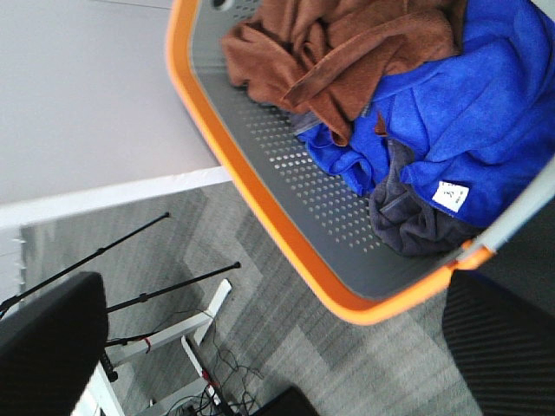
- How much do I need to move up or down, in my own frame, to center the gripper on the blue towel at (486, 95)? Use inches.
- up by 0.8 in
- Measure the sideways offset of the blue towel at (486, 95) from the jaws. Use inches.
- right by 6.8 in
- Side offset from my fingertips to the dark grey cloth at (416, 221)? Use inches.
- right by 5.5 in
